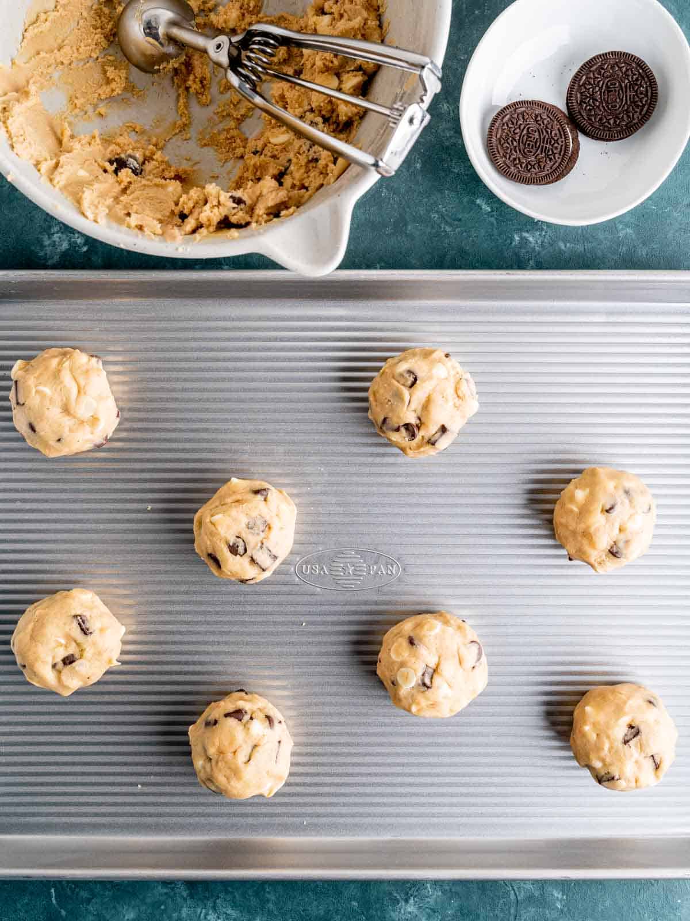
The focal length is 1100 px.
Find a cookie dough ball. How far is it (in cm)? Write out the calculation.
Position in the image: (66, 641)
Endpoints: (18, 664), (116, 618)
Size in pixels = sqrt((116 - 18)^2 + (664 - 618)^2) = 108 px
Actual size: about 5.3 cm
Depth = focal length * actual size / size in pixels = 1100 * 5.3 / 108 = 54.0 cm
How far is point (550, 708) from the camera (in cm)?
55.5
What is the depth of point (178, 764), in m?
0.555
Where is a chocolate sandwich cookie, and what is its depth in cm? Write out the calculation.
Position in the image: (612, 96)
Endpoints: (577, 125), (648, 67)
Size in pixels = sqrt((648 - 577)^2 + (125 - 67)^2) = 92 px
Actual size: about 4.6 cm
Depth = focal length * actual size / size in pixels = 1100 * 4.6 / 92 = 55.0 cm
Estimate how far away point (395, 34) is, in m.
0.496
